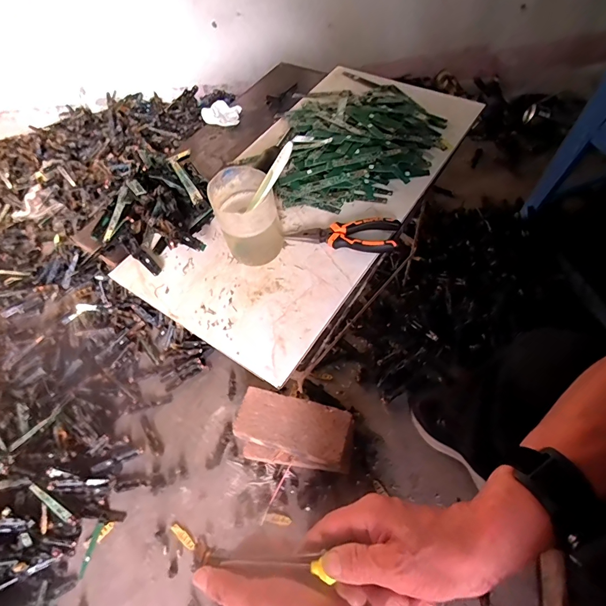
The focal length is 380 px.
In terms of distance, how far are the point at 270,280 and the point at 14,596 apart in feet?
2.447

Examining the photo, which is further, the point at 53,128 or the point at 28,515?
the point at 53,128

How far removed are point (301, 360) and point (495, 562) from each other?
0.253 metres

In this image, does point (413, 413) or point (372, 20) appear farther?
point (372, 20)

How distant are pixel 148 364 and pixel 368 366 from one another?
525mm

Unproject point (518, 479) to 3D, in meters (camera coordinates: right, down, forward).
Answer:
(0.151, 0.124, 0.266)

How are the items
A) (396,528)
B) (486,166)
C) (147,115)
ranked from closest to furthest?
(396,528)
(486,166)
(147,115)

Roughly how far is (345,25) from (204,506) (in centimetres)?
133.1

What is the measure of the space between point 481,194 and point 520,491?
94.2 centimetres

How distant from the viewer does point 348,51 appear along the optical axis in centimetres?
120.4

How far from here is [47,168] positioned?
123.4 cm

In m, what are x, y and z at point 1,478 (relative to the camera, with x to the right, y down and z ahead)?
(-0.586, 0.342, 0.735)

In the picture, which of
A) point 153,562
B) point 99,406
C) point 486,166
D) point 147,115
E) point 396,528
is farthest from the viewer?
point 147,115

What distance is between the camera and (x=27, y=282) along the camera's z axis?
1035mm

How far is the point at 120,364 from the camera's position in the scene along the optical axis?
35.72 inches

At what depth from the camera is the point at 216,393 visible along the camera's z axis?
2.830ft

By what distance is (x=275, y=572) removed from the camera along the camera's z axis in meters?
0.290

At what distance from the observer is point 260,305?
47.4cm

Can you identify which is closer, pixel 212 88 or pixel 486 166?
pixel 486 166

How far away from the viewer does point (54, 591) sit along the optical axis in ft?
2.236

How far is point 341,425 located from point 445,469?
0.221 m

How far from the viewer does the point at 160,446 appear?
32.18 inches

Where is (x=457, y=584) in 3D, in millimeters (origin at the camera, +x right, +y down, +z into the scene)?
(96, 176, 236)
